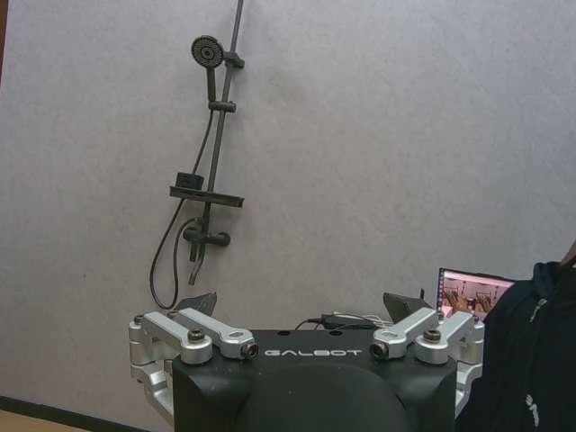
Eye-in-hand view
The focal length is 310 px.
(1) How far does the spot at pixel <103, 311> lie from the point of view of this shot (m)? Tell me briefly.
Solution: Maybe 1.30 m.
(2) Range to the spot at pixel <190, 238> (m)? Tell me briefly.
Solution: Approximately 1.21 m.
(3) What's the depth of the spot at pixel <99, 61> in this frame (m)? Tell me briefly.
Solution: That's 1.28 m.
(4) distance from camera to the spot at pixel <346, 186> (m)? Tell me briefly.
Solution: The depth is 1.20 m.
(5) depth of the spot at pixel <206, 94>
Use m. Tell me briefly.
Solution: About 1.25 m.
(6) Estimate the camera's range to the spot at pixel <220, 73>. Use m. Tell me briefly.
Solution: The spot at pixel <220, 73> sits about 1.24 m away.
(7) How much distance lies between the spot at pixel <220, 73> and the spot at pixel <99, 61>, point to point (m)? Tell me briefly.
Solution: roughly 0.52 m
